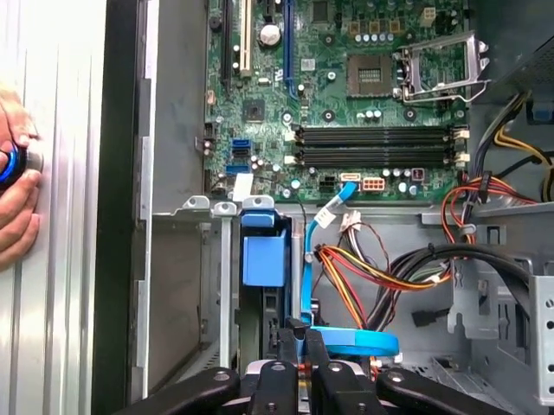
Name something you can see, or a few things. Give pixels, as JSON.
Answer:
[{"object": "cables", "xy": [363, 269]}]

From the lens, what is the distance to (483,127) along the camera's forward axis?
324 mm

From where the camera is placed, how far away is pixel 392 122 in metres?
0.325

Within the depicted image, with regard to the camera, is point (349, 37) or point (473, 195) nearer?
point (473, 195)

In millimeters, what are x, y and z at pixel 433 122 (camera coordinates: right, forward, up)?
(147, 321, 85)

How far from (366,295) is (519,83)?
225 millimetres

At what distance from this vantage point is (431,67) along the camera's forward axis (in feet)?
1.059

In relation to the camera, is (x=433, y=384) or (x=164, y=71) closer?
(x=433, y=384)

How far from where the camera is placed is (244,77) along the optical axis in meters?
0.342

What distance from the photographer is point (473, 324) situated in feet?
0.872

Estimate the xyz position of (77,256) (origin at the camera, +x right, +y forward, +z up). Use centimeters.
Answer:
(-21.8, 37.0, -4.8)

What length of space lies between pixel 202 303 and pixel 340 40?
0.972ft

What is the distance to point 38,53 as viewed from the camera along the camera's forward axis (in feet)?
1.276

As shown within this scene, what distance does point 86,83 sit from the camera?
379 mm

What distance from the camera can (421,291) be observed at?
0.327 m

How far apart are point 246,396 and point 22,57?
46.7 cm

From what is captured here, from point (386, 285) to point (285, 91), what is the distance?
207mm

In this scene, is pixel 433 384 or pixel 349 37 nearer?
pixel 433 384
